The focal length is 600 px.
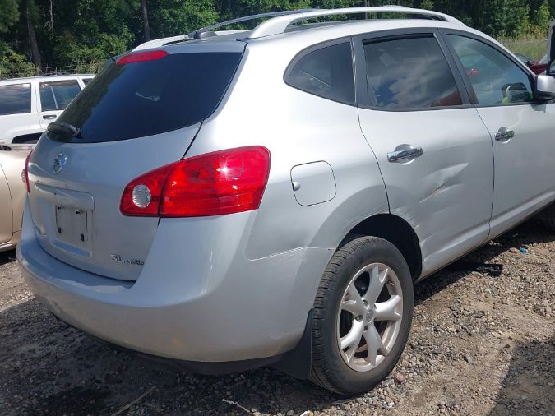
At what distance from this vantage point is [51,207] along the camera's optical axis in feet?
9.78

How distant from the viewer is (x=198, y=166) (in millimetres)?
2411

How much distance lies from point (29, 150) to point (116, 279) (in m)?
3.94

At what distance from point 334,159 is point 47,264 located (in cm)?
148

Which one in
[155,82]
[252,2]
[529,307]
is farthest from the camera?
[252,2]

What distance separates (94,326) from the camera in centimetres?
264

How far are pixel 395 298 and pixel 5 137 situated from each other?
9.14 metres

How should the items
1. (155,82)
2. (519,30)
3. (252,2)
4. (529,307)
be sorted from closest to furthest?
1. (155,82)
2. (529,307)
3. (252,2)
4. (519,30)

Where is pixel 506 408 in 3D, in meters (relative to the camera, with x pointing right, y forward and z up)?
(1.08, 2.81, -0.94)

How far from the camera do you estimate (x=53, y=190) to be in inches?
115

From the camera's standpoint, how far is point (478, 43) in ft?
13.3

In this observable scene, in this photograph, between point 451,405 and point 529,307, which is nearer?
point 451,405

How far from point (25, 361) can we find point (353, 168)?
2312mm

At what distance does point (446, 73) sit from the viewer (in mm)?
3630

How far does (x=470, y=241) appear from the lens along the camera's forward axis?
3.64 meters

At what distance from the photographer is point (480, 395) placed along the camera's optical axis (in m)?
2.92

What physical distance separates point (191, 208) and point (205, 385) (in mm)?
1250

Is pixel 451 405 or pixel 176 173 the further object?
pixel 451 405

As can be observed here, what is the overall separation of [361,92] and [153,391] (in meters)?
1.90

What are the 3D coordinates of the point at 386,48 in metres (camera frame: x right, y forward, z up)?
(0.61, 3.34, 0.89)

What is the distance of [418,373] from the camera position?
315cm

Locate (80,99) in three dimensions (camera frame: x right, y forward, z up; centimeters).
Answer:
(-107, 330, 59)
